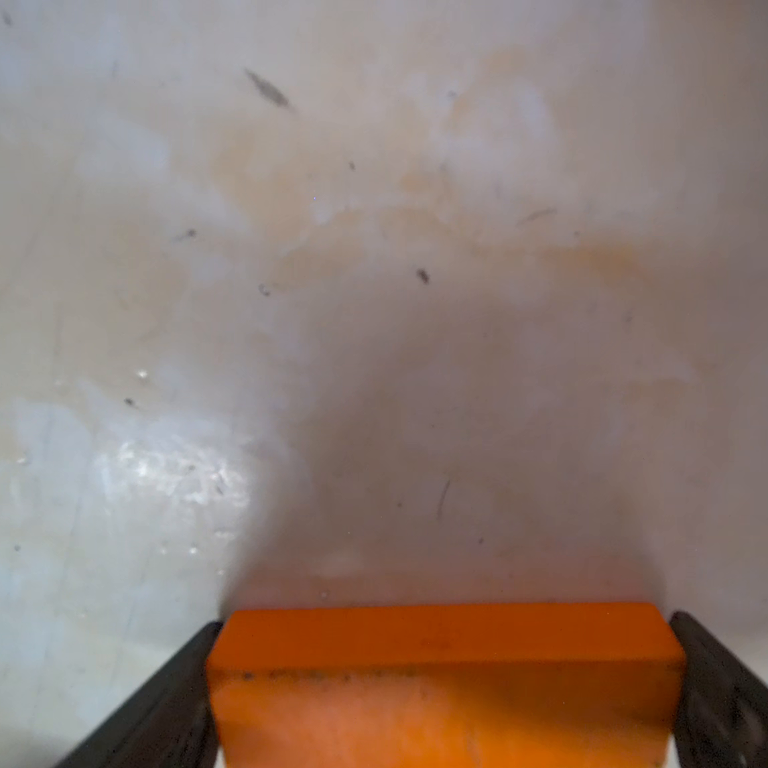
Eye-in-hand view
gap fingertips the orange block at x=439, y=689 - 0.5 in.
